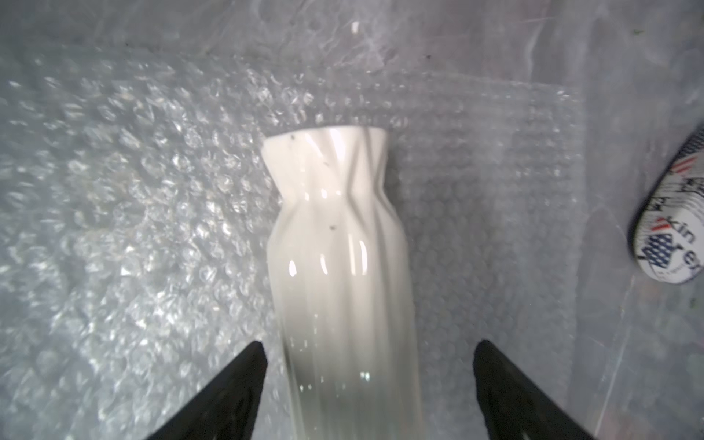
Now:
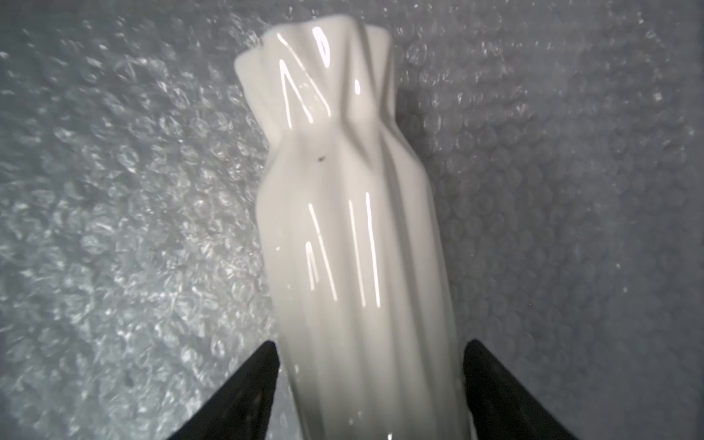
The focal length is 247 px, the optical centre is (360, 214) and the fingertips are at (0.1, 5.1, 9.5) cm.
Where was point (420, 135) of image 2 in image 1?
[396, 185]
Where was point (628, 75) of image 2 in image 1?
[541, 154]
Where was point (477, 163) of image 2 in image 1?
[437, 210]
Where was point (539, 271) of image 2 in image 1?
[474, 293]
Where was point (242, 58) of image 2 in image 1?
[271, 140]
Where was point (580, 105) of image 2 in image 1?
[510, 172]
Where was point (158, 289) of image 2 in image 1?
[161, 310]
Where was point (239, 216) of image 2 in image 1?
[240, 245]
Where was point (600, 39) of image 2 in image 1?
[525, 126]
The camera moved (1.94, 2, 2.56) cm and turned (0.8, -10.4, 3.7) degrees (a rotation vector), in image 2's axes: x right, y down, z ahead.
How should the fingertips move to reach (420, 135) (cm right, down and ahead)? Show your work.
Match in image 1: (396, 185)
Lens distortion: small, but non-square pixels can throw off triangulation
Depth by eye ~ 12.1 cm
Right of the camera ~ 3.0 cm
Down from the camera ~ -3.6 cm
Offset = (right, down, depth) - fingertips = (3.0, -3.6, 12.1) - (0.1, 5.1, 9.5) = (2.9, -8.7, 2.6) cm
Between the fingers? no
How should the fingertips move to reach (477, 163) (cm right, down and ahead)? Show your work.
Match in image 1: (437, 210)
Lens distortion: small
Corrected for the turn = (437, 210) rotated by (-0.8, 10.4, -3.7) degrees = (489, 206)
Shift in y = 206 - 163 = 43 px
Pixels from centre = 206 - 214 = -8 px
Depth = (focal length * move down - pixels from centre * move ahead) / shift = (247 * 2 - (-8) * 2.56) / 43 = (494 - (-20.48)) / 43 = 514.48 / 43 = 12.0 cm
Right of the camera ~ 5.7 cm
Down from the camera ~ -2.3 cm
Offset = (right, down, depth) - fingertips = (5.7, -2.3, 12.0) - (0.1, 5.1, 9.5) = (5.6, -7.4, 2.5) cm
Between the fingers? no
